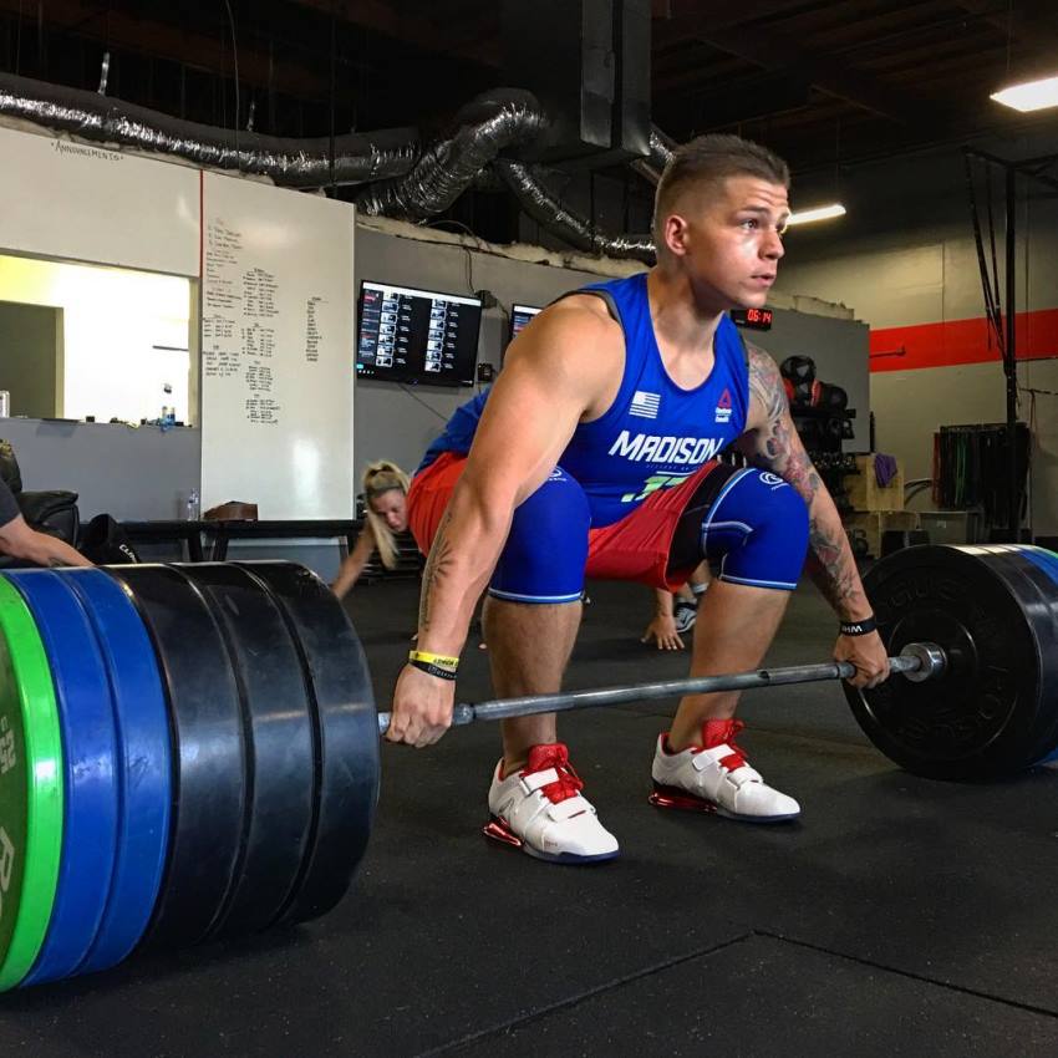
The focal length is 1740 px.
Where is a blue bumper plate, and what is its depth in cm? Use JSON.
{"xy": [132, 763], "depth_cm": 212.4}
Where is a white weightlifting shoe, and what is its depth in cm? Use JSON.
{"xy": [717, 779], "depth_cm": 291.6}
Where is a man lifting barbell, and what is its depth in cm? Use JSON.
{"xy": [631, 504], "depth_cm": 299.6}
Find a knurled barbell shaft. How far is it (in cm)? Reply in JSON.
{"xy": [677, 688], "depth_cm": 267.2}
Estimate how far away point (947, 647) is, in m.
3.081
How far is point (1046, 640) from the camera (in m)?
2.976
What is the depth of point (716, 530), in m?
2.971
